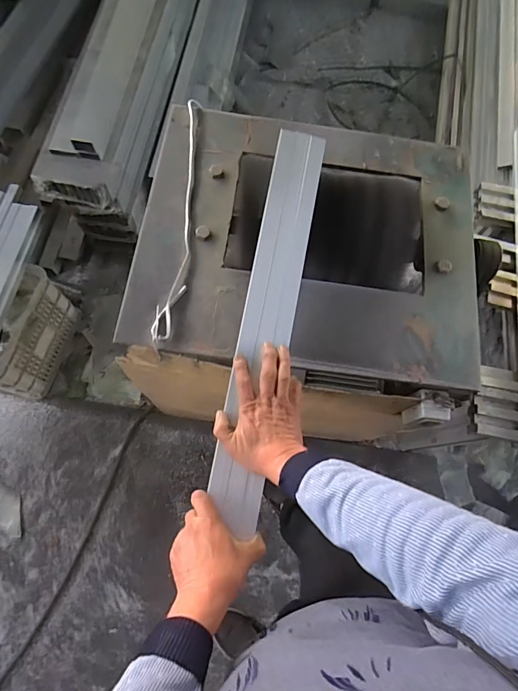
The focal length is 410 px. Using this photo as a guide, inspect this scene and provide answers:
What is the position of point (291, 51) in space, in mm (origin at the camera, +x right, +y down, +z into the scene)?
(172, -1555, 2157)

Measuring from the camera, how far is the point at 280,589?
50.60 inches

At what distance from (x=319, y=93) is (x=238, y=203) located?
1.645 metres

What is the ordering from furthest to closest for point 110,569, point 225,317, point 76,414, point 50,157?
point 76,414 > point 110,569 > point 50,157 > point 225,317

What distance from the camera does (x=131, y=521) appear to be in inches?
52.18

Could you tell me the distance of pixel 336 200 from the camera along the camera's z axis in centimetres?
70.5

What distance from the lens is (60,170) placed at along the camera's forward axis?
3.780ft

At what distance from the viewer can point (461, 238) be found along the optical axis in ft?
2.540

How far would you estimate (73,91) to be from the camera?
1220 millimetres

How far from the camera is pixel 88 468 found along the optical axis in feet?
4.435

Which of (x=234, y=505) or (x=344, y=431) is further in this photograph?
(x=344, y=431)

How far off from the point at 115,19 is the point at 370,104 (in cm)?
132.3

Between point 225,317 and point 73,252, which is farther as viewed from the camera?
point 73,252

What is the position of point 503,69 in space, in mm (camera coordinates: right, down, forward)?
(1264, -1423, 2105)

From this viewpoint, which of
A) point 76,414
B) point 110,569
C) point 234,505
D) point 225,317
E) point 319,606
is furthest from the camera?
point 76,414

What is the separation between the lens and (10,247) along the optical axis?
47.32 inches

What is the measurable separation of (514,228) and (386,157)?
0.509 m

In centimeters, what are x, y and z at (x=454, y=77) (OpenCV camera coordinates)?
(105.1, -144.1, 219.5)

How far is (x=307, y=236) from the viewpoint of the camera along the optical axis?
0.659 metres

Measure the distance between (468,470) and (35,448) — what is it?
1532mm

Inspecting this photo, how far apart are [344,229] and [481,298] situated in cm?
51.7

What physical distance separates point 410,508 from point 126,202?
1253mm

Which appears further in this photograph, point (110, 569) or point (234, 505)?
point (110, 569)
